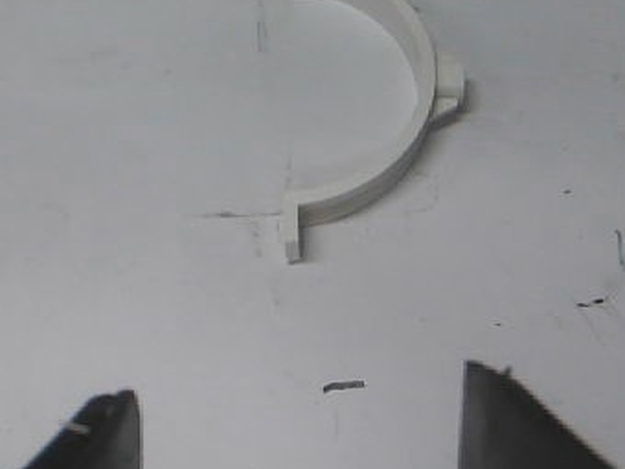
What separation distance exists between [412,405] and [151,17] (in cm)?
20.4

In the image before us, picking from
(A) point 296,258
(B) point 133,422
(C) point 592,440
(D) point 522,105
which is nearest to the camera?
(B) point 133,422

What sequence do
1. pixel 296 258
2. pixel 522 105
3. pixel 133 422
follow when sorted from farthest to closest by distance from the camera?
pixel 522 105
pixel 296 258
pixel 133 422

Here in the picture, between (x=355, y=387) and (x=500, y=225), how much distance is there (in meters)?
0.09

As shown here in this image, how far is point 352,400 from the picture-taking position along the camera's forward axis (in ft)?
1.08

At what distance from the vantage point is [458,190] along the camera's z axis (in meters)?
0.36

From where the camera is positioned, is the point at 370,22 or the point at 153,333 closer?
the point at 153,333

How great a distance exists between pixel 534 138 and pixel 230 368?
15.4 cm

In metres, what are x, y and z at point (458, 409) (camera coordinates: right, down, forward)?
(0.052, 0.062, 0.326)

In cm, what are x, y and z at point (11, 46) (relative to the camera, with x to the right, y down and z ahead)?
(-13.2, -8.3, 39.4)

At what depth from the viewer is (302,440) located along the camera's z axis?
32.3 cm

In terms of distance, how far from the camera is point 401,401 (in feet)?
1.08

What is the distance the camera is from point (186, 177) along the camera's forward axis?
1.204ft

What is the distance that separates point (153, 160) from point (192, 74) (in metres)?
0.04

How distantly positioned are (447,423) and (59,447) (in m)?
0.24

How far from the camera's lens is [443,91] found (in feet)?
1.22

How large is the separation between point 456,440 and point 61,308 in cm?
15.5

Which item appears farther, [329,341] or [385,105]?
[385,105]

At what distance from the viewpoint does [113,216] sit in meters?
0.36

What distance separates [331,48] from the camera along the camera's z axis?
1.283 feet

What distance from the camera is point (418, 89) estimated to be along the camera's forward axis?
37.4cm

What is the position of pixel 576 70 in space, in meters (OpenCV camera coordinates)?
(0.111, -0.069, 0.383)

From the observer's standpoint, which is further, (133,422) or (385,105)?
(385,105)
